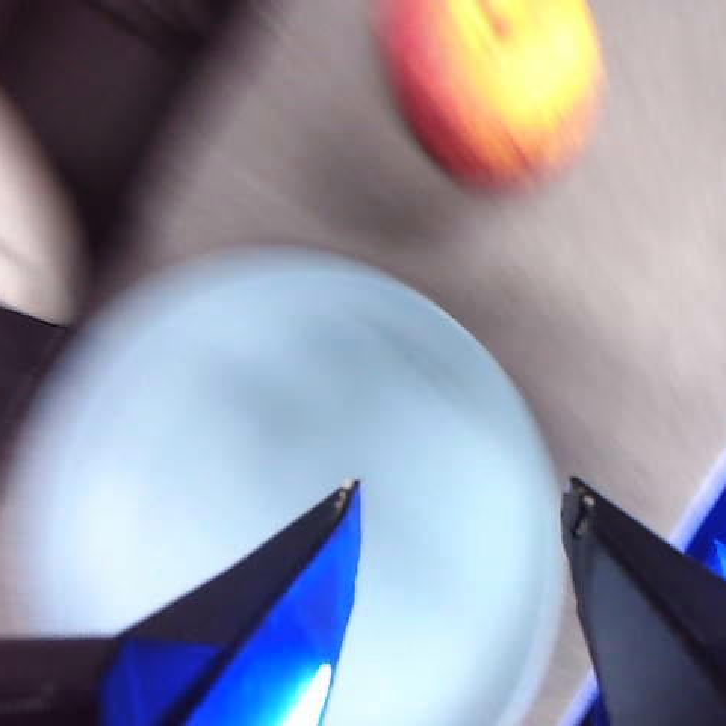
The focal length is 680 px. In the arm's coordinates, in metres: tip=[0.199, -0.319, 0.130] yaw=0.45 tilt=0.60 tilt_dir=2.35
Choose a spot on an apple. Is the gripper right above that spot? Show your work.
Apple: pixel (493, 79)
Spot straight below the gripper: (534, 503)
Gap right in the picture ≈ -0.003 m
Gap up in the picture ≈ 0.127 m
Picture right, in the arm's axes = (cos(yaw), sin(yaw)) = (cos(0.45), sin(0.45)) = (0.900, 0.435)
Picture up, in the arm's axes = (-sin(yaw), cos(yaw)) = (-0.435, 0.900)
Move = gap right · picture right + gap up · picture up = -0.003 · (0.900, 0.435) + 0.127 · (-0.435, 0.900) = (-0.058, 0.113) m
Target = tip + move = (0.199, -0.319) + (-0.058, 0.113) = (0.141, -0.206) m
Distance to move = √((-0.058)² + 0.113²) = 0.127 m
Lined up (within 0.02 m)? 0.127 ≥ 0.02, so no
